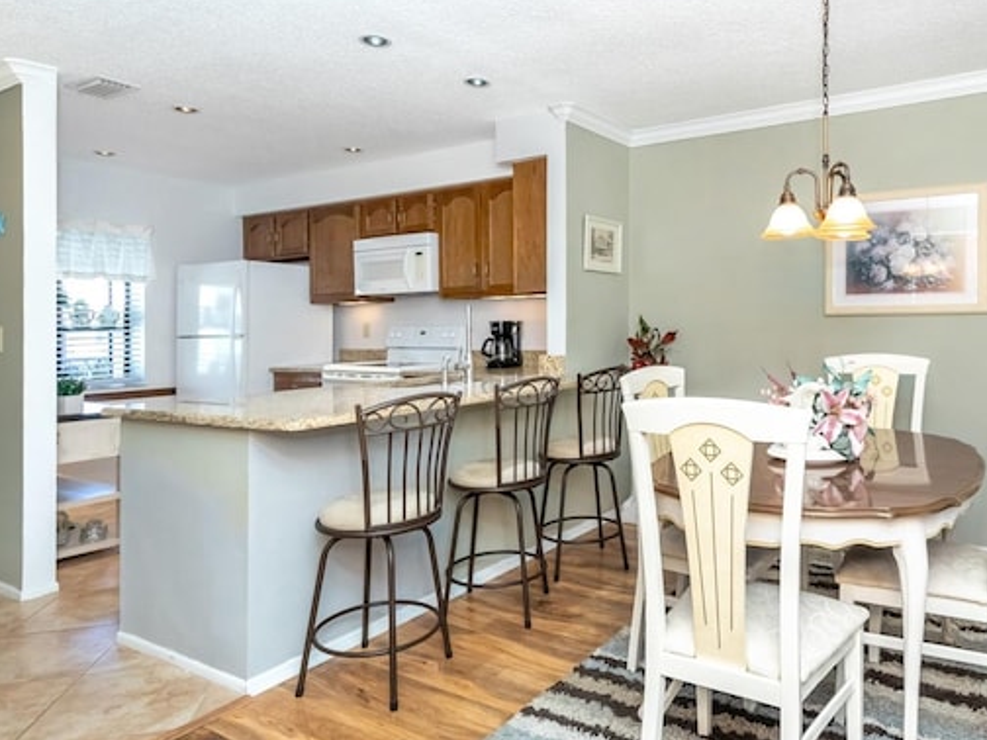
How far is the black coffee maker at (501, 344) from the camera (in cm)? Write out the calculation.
Opposite edges: (501, 320), (501, 368)
Physical size ≈ 30.8 cm
Size in pixels = 368 − 320 = 48 px
Focal length ≈ 810 px
Depth = focal length × physical size / size in pixels = 810 × 30.8 / 48 = 519.8 cm
